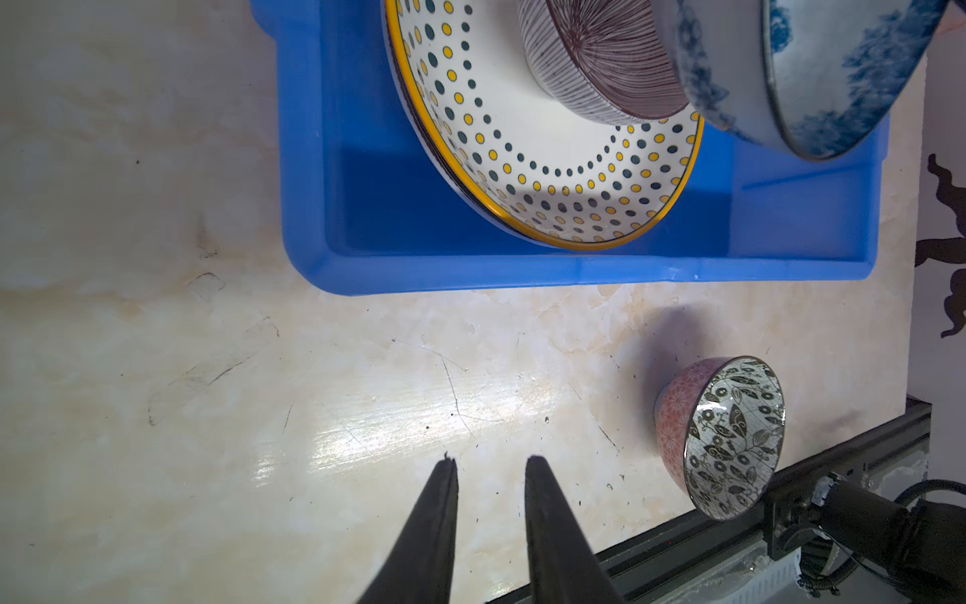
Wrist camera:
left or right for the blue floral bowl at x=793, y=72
right
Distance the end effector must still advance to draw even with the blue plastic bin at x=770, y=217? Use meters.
0.219 meters
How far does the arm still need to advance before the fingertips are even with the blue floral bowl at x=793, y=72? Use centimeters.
9.3 centimeters
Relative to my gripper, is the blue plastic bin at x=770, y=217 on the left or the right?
right
